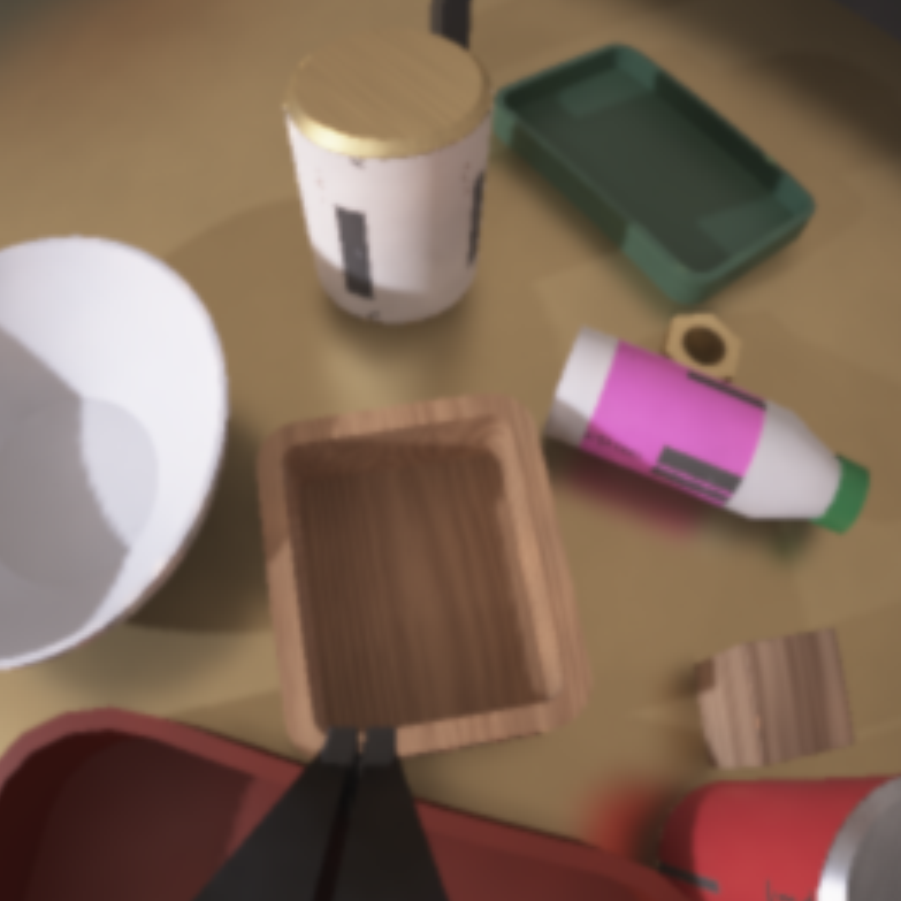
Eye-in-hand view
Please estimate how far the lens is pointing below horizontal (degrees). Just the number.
66
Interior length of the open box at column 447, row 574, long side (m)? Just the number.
0.10
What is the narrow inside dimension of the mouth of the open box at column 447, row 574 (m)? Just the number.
0.08
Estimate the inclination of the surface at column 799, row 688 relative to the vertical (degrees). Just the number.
90
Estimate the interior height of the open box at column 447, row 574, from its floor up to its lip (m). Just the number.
0.04
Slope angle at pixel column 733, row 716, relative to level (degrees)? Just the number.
90
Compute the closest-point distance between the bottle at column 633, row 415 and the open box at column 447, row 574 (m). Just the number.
0.01
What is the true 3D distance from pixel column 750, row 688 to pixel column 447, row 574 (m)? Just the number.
0.12
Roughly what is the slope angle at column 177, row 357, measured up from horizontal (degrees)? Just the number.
54
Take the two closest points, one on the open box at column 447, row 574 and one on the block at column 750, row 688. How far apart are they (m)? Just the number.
0.05
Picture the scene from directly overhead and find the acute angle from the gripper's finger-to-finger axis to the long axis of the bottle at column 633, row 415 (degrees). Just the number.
22
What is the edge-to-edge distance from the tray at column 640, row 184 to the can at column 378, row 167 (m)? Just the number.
0.06
